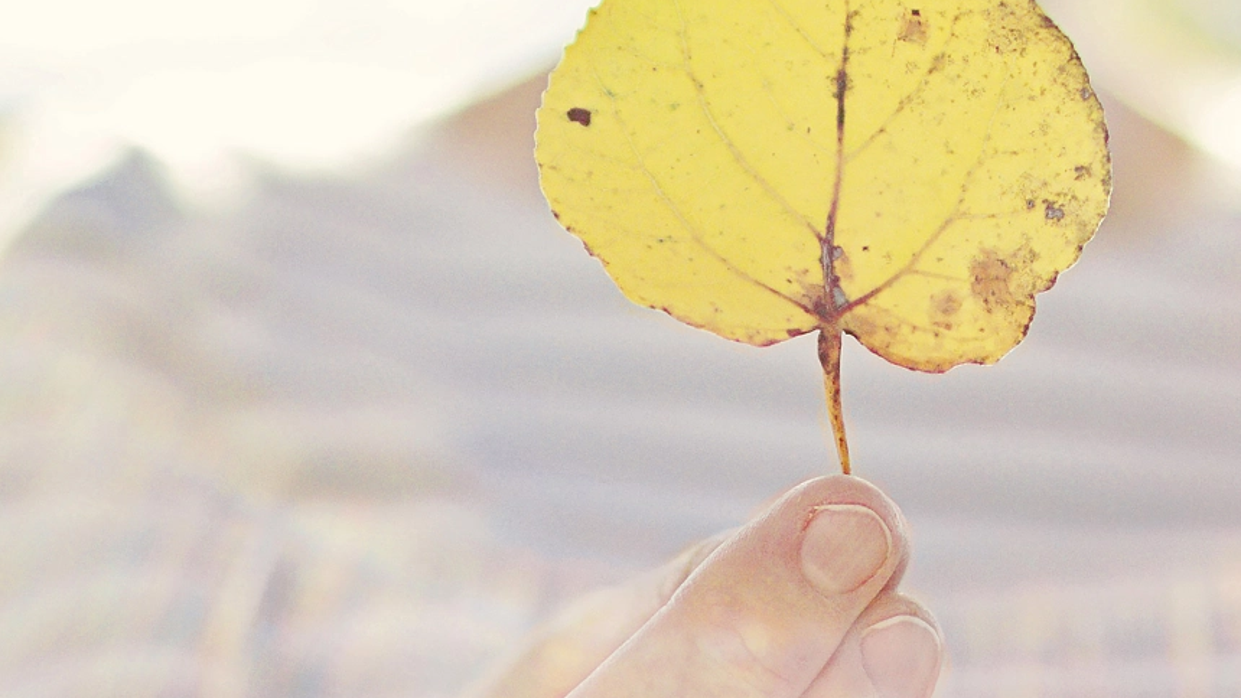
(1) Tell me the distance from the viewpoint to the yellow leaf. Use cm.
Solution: 25.8
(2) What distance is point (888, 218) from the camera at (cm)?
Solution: 26.0
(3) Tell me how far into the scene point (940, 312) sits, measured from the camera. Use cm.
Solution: 26.3
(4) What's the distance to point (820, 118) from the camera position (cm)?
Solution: 25.8
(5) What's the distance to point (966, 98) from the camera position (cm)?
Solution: 25.5
